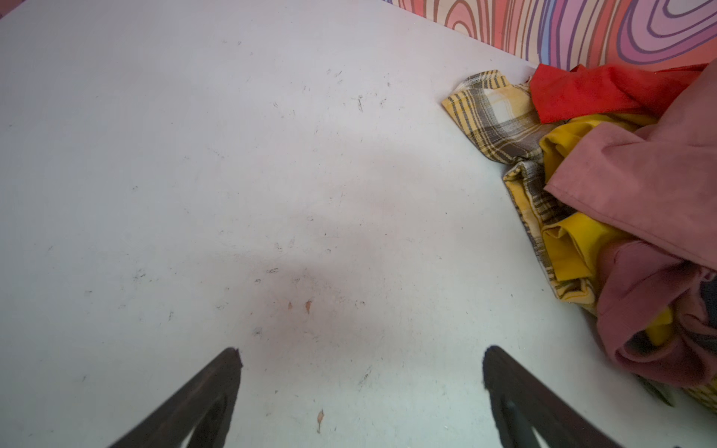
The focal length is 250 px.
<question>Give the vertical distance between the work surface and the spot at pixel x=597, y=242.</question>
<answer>Its height is 3.7 cm.</answer>
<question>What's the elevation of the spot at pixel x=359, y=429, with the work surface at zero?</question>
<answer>It's 0.0 cm up.</answer>
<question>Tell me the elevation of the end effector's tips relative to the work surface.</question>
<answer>I'd estimate 8.4 cm.</answer>
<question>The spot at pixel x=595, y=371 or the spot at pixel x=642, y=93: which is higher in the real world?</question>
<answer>The spot at pixel x=642, y=93 is higher.</answer>
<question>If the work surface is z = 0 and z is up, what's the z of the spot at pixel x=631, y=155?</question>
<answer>It's 7.4 cm up.</answer>
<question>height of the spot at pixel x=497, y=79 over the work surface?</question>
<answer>Its height is 1.7 cm.</answer>
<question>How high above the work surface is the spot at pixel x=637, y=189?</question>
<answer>Its height is 6.7 cm.</answer>
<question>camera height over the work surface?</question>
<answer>The camera is at 18.8 cm.</answer>
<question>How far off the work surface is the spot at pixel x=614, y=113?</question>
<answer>Its height is 6.1 cm.</answer>
